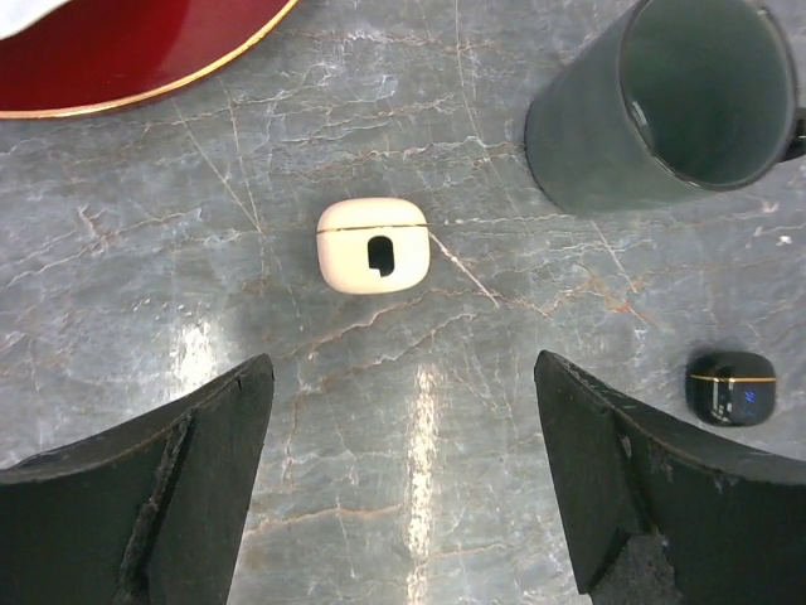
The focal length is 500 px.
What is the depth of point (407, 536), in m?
0.25
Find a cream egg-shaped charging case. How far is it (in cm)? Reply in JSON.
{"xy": [373, 248], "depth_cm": 22.6}
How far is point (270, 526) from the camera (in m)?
0.23
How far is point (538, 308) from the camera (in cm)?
27.4
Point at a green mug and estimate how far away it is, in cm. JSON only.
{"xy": [673, 110], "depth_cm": 26.0}
